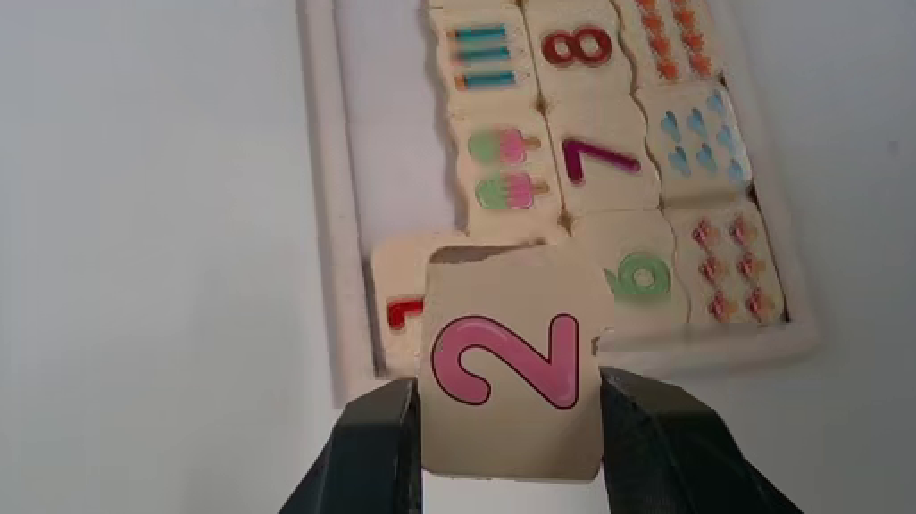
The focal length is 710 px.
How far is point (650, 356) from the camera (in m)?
0.189
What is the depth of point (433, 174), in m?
0.199
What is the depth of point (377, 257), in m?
0.191
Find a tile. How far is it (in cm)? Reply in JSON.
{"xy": [607, 172], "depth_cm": 20.1}
